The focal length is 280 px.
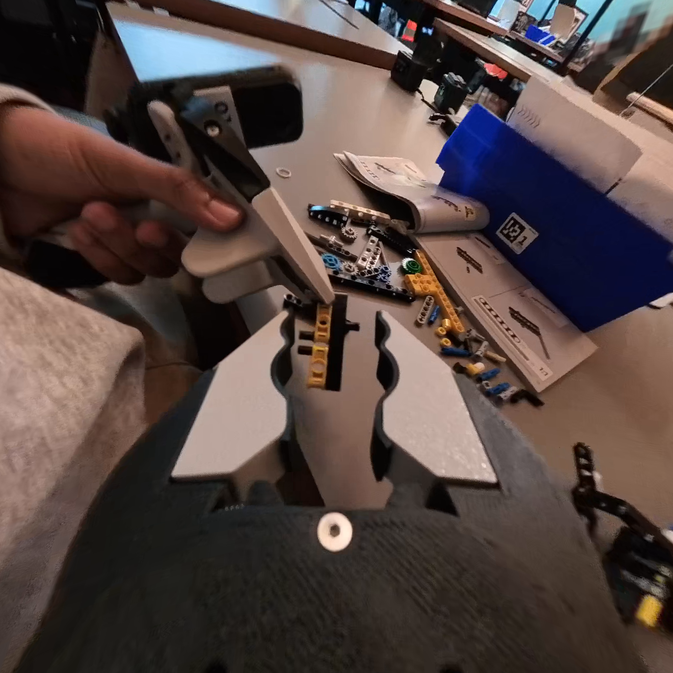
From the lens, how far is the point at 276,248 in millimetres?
146

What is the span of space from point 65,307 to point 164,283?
3.97 inches

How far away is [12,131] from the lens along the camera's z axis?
131mm

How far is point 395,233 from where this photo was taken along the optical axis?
0.989ft

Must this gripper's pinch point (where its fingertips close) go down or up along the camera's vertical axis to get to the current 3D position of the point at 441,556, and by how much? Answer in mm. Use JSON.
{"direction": "down", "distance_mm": 51}

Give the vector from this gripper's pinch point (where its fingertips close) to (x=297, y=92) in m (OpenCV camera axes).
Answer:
(-0.028, -0.157, 0.045)

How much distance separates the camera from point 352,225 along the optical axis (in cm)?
30.2

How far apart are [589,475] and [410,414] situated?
0.18 metres

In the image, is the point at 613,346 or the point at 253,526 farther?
the point at 613,346

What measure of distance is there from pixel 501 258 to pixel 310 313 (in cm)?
26.7

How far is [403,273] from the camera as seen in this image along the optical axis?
0.28 meters

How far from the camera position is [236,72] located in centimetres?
18.8

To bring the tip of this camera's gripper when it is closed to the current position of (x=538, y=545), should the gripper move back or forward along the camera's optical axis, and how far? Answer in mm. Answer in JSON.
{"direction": "back", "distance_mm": 101}

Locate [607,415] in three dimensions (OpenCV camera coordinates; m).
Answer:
(0.237, 0.069, 0.247)

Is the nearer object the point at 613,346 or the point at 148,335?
the point at 148,335

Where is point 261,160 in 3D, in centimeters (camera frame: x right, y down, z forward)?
(-8.5, -19.9, 32.0)

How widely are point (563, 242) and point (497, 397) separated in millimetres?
198

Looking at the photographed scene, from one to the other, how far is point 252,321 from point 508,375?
0.707ft

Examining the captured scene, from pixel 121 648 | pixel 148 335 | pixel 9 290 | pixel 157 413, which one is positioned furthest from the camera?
pixel 148 335

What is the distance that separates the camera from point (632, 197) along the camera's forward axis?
244mm

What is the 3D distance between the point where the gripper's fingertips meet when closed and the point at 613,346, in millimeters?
345

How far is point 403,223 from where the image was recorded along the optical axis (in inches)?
12.56

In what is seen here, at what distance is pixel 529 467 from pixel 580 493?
6.59 inches

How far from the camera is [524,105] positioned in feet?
0.96

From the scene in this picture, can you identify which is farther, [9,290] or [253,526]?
[9,290]

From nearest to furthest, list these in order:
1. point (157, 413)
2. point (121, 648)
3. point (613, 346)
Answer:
point (121, 648) → point (157, 413) → point (613, 346)

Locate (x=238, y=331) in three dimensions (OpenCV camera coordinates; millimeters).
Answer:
(-70, -3, 203)
